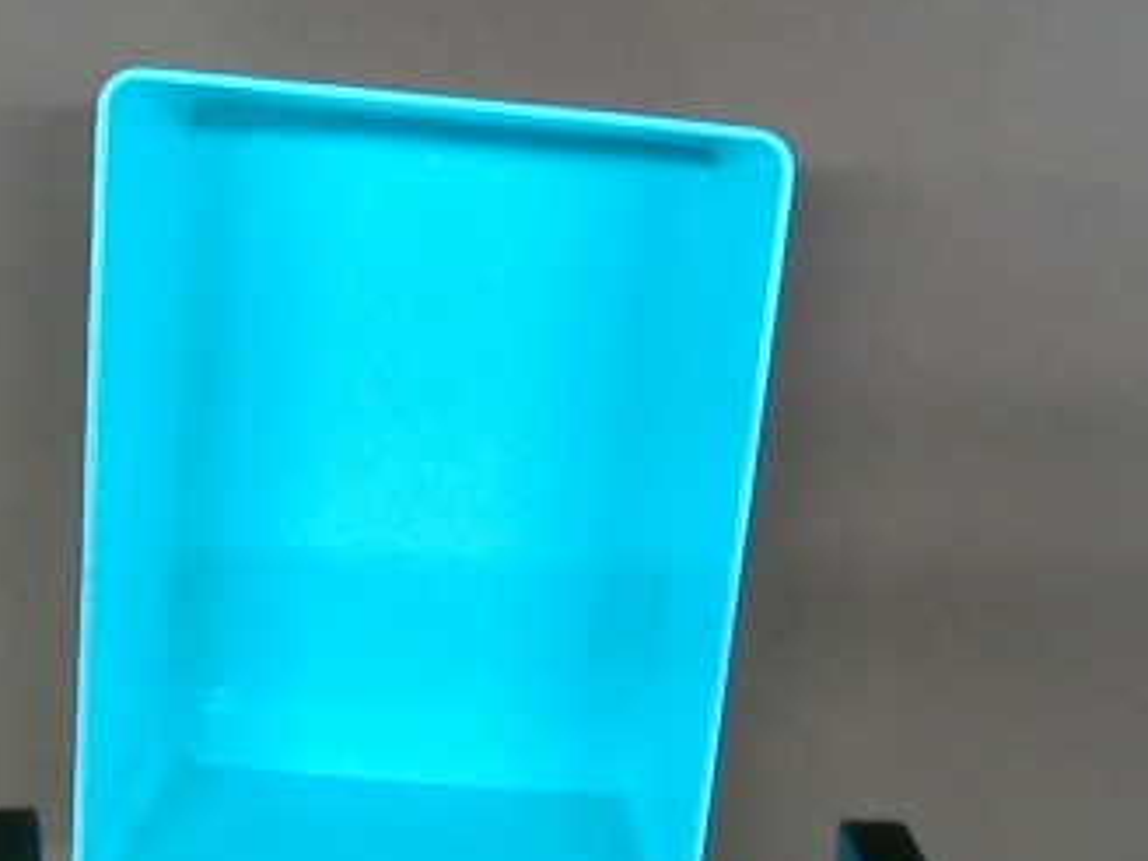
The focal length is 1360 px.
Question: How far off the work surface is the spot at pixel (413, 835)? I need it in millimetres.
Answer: 45 mm

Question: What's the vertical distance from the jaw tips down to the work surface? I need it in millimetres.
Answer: 419 mm

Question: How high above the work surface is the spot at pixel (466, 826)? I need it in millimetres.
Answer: 36 mm

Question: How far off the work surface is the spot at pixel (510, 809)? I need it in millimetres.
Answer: 19 mm

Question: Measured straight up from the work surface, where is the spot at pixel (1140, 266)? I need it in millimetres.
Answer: 0 mm

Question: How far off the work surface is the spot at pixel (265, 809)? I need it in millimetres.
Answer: 31 mm

